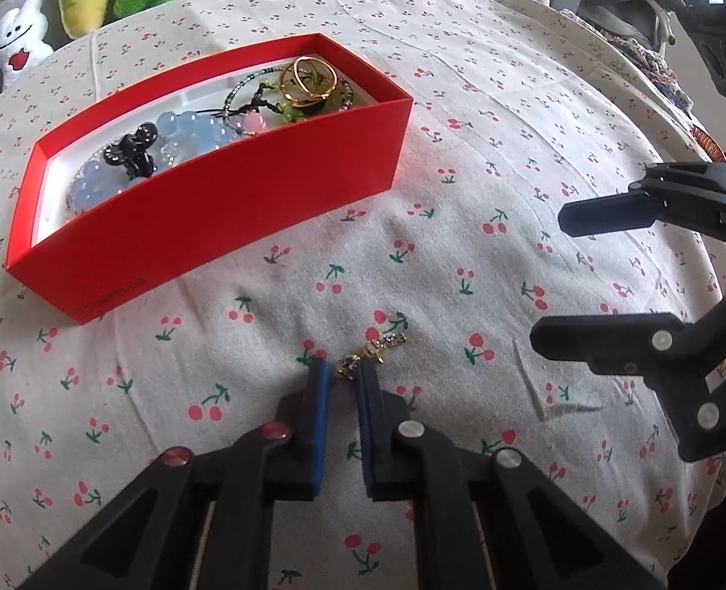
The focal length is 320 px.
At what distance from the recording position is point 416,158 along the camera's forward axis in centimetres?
17.0

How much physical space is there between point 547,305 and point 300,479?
5.13 inches

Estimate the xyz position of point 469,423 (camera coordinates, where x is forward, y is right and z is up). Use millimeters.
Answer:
(109, 40, -48)

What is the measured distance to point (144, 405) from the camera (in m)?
0.099

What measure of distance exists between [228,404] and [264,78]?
15.7 centimetres

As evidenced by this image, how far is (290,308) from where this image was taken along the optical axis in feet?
0.412

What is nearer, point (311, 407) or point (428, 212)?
point (311, 407)

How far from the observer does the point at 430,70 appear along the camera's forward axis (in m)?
0.222

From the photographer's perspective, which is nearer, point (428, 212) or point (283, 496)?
point (283, 496)

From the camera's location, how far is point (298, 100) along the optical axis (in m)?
0.131

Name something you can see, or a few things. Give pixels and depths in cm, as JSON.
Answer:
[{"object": "red box", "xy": [230, 206], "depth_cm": 11.3}, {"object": "bed", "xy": [511, 118], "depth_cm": 20.4}, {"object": "small gold trinket", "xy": [373, 353], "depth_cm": 12.2}]

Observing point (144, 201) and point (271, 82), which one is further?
point (271, 82)

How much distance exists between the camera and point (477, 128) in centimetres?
18.9

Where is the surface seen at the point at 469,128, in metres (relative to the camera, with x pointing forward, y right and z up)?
(0.188, 0.074, 0.112)

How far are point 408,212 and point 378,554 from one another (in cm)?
14.7

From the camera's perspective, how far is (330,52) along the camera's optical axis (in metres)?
0.140

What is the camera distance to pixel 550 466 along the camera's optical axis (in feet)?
0.323
